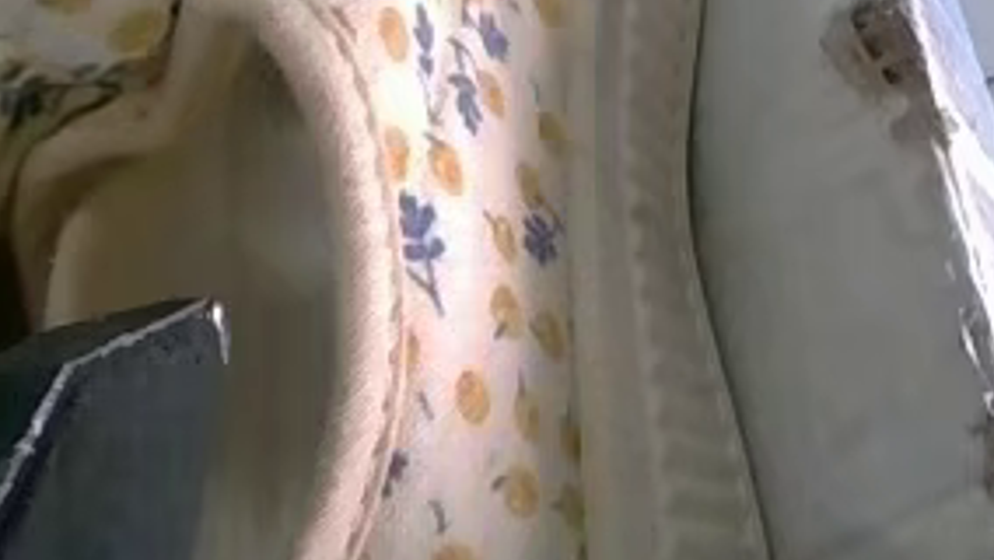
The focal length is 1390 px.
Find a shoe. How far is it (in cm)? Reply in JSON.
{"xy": [334, 64], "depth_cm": 11.6}
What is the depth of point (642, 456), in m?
0.14
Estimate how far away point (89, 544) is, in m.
0.07
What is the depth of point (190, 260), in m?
0.12
